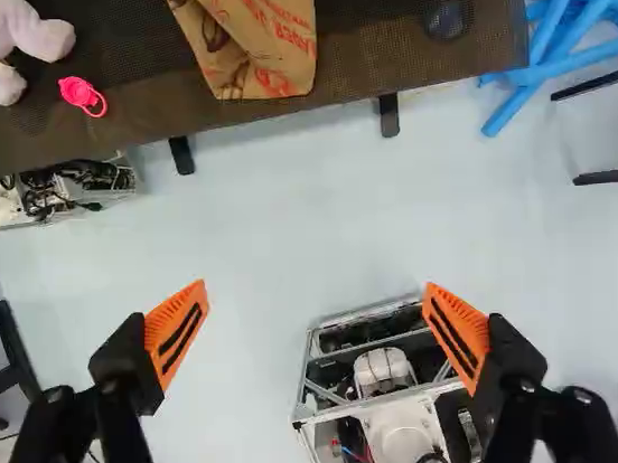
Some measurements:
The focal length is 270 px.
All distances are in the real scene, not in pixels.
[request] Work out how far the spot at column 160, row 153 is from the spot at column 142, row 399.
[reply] 129.2 centimeters
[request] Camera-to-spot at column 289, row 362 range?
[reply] 130.6 centimeters
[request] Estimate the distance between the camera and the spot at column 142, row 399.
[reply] 11.3 centimeters
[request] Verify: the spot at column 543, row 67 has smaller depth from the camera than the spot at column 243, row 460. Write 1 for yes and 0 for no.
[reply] 1
